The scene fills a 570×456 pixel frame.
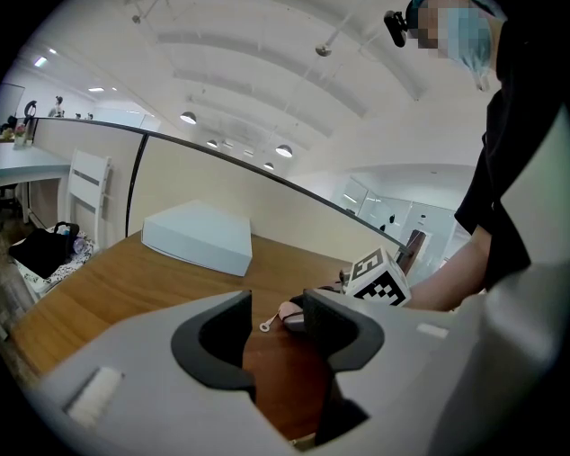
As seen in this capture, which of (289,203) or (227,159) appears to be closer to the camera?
(227,159)

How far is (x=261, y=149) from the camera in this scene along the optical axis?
16.532 ft

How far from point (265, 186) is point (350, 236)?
22.01 inches

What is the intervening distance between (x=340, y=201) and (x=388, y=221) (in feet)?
5.12

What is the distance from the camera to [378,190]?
361.6cm

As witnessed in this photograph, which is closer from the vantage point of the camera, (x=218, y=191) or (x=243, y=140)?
(x=218, y=191)

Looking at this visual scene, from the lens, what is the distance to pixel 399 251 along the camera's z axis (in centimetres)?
103.8

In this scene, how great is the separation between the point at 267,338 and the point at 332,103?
13.683 ft

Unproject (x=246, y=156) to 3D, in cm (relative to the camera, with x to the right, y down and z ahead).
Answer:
(-154.3, -292.1, 497.6)

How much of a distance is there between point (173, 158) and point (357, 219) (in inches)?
37.95

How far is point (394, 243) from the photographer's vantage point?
0.94m

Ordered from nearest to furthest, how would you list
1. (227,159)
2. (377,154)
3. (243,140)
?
(227,159) → (377,154) → (243,140)

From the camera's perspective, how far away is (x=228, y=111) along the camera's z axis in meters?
3.55

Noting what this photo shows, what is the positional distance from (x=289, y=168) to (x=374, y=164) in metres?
3.78

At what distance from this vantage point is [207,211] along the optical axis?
16.29 inches

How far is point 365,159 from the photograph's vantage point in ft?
7.96

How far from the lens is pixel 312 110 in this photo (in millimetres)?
2917

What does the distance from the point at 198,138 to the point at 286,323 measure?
634.7cm

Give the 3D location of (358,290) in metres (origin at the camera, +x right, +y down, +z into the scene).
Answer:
(0.091, 0.079, 0.149)

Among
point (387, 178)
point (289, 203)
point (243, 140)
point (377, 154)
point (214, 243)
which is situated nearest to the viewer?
point (214, 243)

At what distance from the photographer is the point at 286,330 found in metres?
0.20

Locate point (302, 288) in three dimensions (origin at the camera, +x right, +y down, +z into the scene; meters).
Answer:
(0.047, 0.162, 0.347)

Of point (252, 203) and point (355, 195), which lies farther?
point (355, 195)
